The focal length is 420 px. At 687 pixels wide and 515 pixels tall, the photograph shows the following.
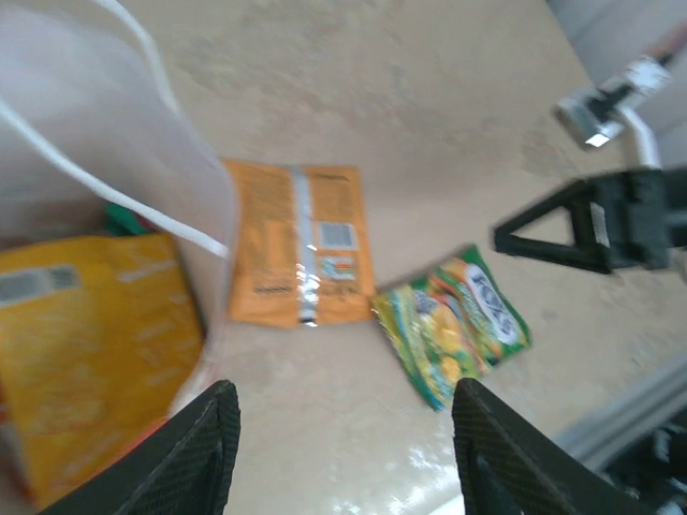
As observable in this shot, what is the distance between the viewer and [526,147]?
2.010ft

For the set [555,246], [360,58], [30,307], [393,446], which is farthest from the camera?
[360,58]

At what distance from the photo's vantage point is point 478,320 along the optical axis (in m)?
0.464

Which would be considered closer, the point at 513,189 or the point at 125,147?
the point at 125,147

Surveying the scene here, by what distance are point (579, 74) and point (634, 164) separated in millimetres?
549

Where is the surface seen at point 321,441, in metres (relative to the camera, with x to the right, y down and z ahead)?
(-0.017, 0.180, 0.403)

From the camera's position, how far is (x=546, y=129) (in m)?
0.638

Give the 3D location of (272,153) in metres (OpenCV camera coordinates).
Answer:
(-0.077, -0.116, 0.483)

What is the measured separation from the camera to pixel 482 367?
452mm

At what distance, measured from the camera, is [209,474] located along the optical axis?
0.272 ft

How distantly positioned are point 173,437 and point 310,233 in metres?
0.367

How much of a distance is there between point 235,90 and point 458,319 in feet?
1.209

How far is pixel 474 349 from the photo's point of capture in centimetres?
45.2

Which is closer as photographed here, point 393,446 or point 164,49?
point 393,446

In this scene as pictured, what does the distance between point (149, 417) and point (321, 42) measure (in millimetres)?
491

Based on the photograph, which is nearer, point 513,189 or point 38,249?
point 38,249

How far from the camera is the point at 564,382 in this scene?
0.507 metres

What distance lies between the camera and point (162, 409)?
299mm

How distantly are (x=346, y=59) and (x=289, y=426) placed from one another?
1.509ft

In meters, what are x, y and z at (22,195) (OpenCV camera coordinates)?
(-0.217, -0.040, 0.283)

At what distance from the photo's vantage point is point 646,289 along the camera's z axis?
59.9 centimetres

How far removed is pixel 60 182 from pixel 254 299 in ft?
0.609

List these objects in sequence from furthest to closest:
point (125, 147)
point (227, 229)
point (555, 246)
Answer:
point (555, 246) → point (125, 147) → point (227, 229)
